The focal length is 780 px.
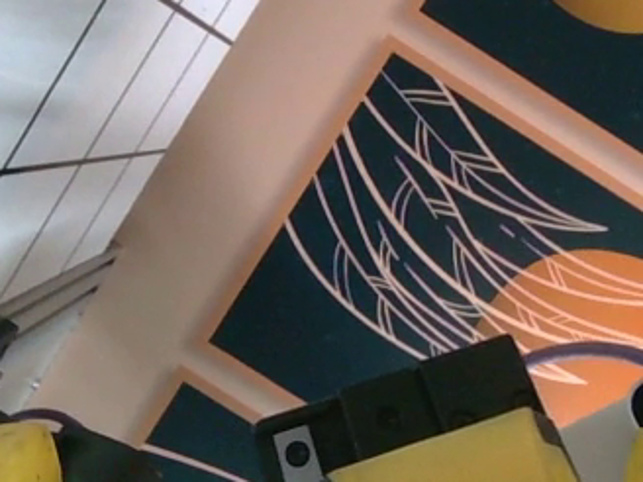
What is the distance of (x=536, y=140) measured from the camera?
0.679 meters

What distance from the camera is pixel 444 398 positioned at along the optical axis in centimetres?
18.2

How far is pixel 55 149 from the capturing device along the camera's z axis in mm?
379

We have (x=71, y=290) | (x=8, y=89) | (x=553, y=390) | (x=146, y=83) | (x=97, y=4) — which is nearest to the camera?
(x=8, y=89)

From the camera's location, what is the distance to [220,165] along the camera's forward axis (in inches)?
26.78

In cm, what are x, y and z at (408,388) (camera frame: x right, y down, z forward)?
(2.1, 3.5, 18.7)

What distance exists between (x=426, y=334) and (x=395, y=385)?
1.739 ft

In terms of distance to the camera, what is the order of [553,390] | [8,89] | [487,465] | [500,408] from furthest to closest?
1. [553,390]
2. [8,89]
3. [500,408]
4. [487,465]

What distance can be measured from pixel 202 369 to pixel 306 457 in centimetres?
54.3

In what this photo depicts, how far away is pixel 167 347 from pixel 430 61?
0.348m

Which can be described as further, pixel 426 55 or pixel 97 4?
pixel 426 55

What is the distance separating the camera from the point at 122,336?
2.330 feet

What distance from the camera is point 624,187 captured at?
0.682 meters

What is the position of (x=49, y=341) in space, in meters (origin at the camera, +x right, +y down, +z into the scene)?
(-0.220, 0.081, 0.639)

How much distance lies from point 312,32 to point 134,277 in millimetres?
268

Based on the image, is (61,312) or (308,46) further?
(308,46)

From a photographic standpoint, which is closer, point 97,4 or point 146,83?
point 97,4

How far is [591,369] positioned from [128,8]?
0.537 m

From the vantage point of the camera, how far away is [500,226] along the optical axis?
2.269ft

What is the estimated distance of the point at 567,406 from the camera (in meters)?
0.714

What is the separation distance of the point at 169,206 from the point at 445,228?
246 millimetres

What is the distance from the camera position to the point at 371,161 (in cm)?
68.4

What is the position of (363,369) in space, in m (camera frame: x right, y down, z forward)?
(0.038, 0.115, 0.714)
